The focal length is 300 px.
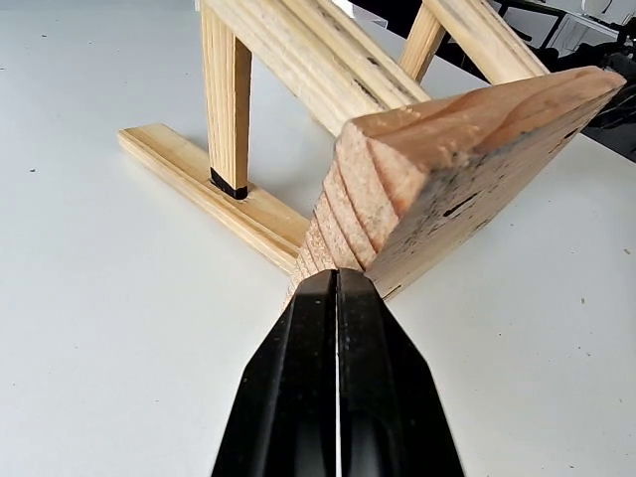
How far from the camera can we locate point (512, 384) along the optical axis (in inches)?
7.42

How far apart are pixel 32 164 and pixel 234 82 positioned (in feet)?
0.584

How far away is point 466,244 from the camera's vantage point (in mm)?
263

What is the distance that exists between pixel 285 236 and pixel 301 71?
10.9cm

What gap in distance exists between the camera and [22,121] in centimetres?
24.2

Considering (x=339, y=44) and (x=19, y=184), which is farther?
(x=19, y=184)

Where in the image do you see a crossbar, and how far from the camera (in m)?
(205, 188), 0.216 m

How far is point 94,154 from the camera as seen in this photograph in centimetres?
23.5

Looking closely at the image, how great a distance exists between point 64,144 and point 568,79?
337 mm

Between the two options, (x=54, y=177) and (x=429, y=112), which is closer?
(x=429, y=112)

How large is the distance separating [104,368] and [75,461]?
0.038 metres

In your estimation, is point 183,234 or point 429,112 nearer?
point 429,112

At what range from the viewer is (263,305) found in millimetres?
184

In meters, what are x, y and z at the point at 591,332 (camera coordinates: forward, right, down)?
(0.231, 0.202, 0.057)

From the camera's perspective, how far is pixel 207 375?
0.152 metres

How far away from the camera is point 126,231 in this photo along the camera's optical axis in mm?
197

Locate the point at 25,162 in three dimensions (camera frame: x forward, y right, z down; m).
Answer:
(0.215, -0.219, -0.069)

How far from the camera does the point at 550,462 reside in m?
0.163
